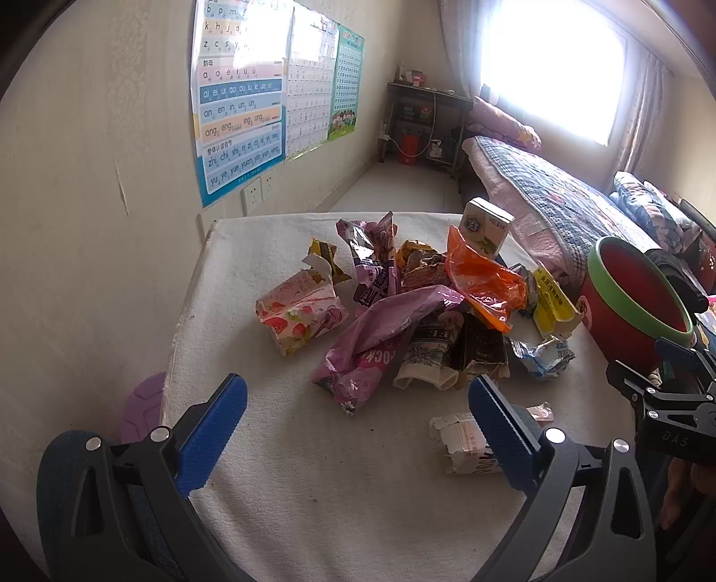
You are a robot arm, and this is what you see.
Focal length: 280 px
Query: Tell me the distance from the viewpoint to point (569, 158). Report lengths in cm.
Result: It's about 177.9cm away.
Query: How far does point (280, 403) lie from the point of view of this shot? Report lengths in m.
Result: I'd estimate 0.208m.
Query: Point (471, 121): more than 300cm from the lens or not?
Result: No
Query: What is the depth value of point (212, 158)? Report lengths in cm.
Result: Approximately 50.2cm.
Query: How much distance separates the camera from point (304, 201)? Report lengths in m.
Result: Estimated at 1.084m.
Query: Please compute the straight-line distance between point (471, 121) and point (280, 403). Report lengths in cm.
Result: Straight line: 231.0cm.
